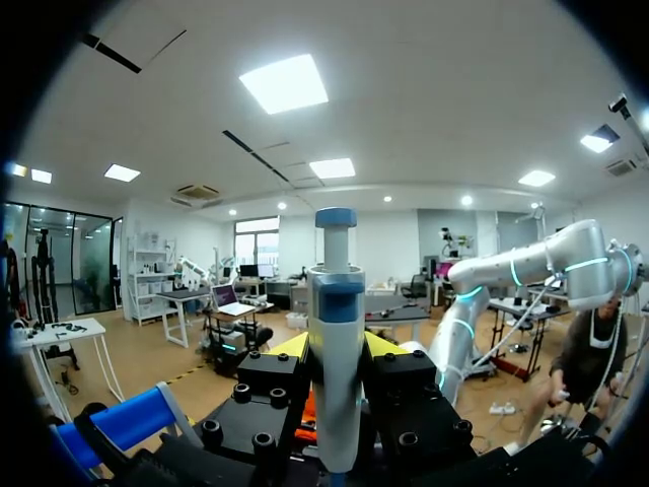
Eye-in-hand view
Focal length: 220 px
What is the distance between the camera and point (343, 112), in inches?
70.0 in, roughly.

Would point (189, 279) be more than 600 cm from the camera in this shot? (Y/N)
N

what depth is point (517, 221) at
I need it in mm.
Roughly 4069 mm from the viewpoint.

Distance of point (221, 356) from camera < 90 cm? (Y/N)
N

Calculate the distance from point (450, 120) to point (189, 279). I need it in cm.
That's roughly 422.8 cm.

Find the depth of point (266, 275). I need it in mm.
Looks like 5563 mm.

